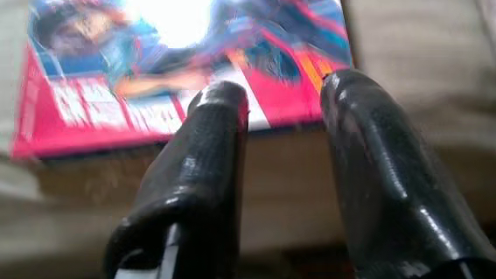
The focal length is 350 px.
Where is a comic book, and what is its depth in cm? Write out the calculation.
Location: (135, 30)
Opposite edges: (27, 60), (343, 19)
Size in the image = √((343 - 27)² + (60 - 19)²) = 319 px
Actual size ≈ 20.8 cm
Distance from the camera = focal length × actual size / size in the image = 350 × 20.8 / 319 = 22.8 cm
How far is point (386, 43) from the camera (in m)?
0.202
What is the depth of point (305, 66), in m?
0.201
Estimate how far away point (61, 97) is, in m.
0.218
